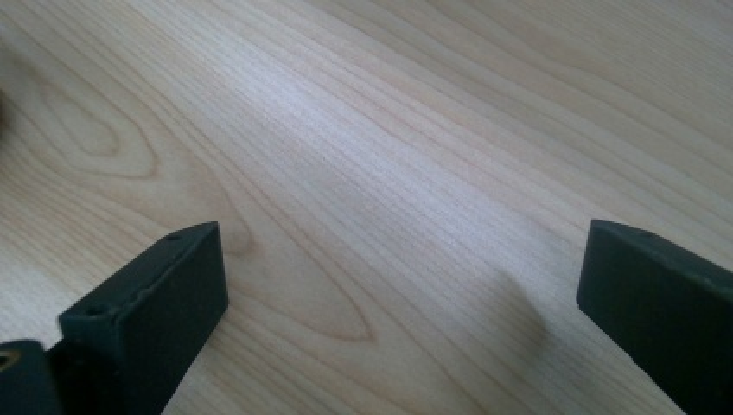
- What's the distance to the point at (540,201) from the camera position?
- Maybe 5.4 in.
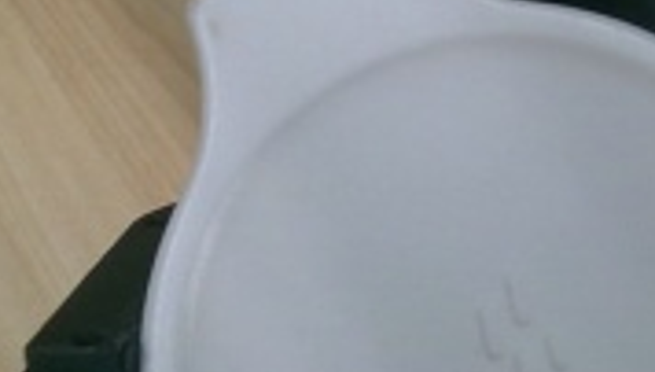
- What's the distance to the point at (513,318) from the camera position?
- Maybe 2.8 in.
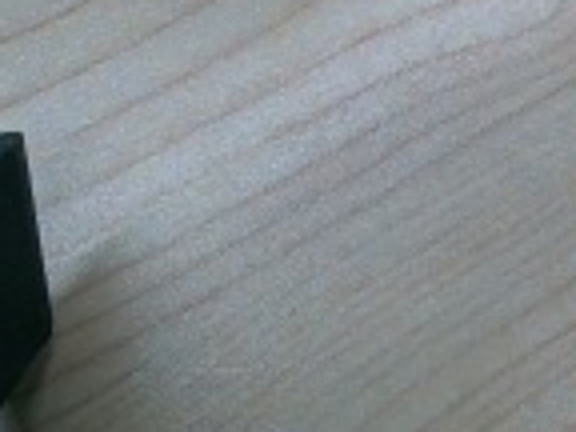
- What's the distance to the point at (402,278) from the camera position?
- Maybe 5.6 in.
